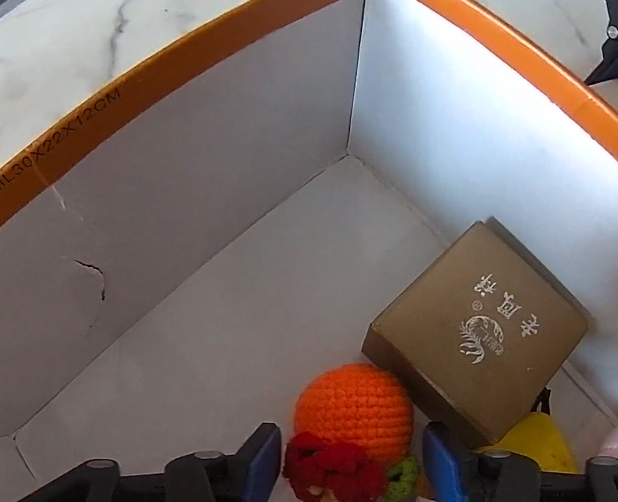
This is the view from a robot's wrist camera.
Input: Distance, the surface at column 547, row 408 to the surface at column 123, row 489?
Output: ~16.0 cm
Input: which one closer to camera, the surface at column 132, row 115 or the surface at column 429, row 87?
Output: The surface at column 132, row 115
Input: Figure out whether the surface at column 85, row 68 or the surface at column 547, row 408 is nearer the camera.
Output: The surface at column 547, row 408
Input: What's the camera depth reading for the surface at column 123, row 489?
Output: ~8.4 cm
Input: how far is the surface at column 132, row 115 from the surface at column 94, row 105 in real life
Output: ~1.3 cm
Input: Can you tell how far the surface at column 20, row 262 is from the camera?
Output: ~13.0 cm
